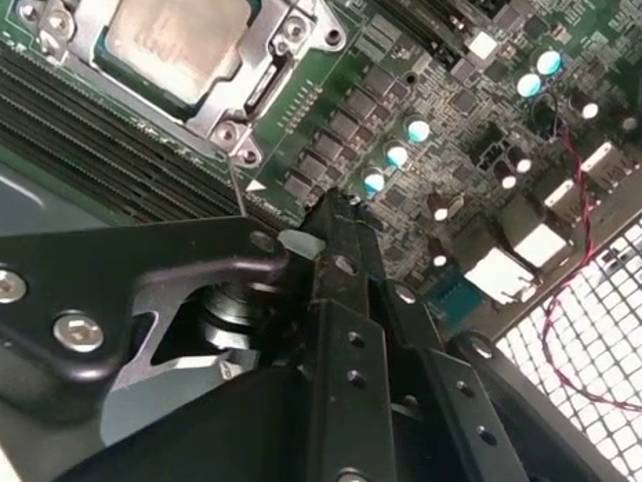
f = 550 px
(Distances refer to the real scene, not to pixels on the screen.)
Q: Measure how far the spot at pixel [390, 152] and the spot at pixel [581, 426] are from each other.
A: 11.3 centimetres
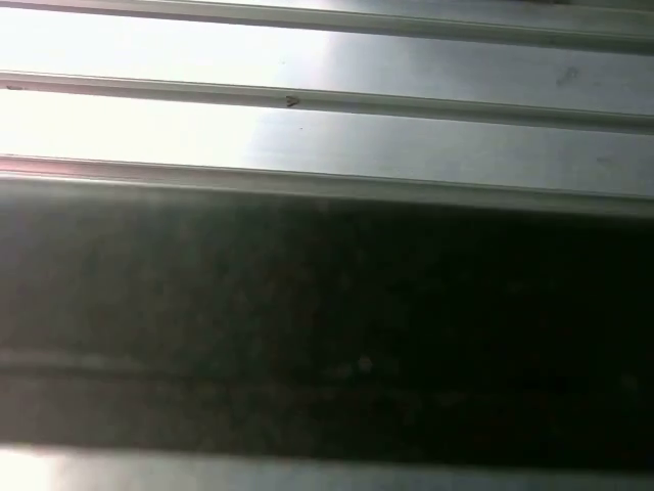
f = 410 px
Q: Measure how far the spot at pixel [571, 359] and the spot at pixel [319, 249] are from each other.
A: 13.4 centimetres
